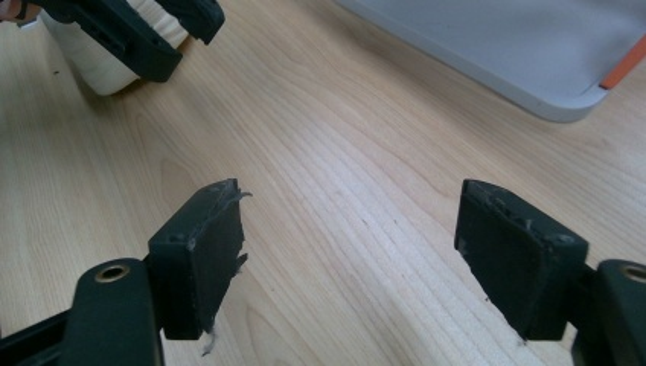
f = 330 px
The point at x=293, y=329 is zero centimetres above the table.
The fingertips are eight centimetres off the table.
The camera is eighteen centimetres above the table.
